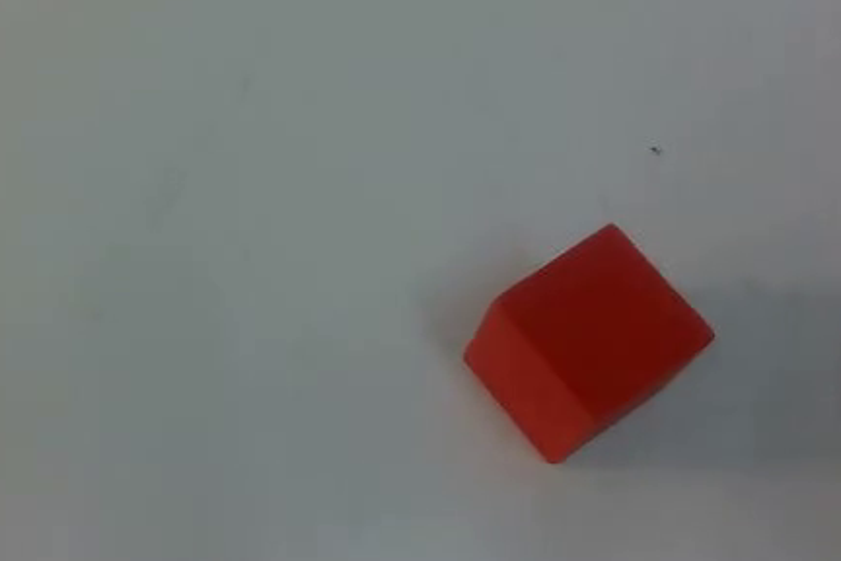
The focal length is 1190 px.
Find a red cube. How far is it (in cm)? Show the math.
Pixel: (594, 332)
Endpoints: (503, 405), (661, 275)
Span in pixels = √((661 - 503)² + (405 - 275)²) = 205 px
Physical span ≈ 6.4 cm
Distance from the camera = focal length × physical span / span in pixels = 1190 × 6.4 / 205 = 37.2 cm
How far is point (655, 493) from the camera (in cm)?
39.3
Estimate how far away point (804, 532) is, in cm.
38.9
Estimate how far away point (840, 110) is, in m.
0.460
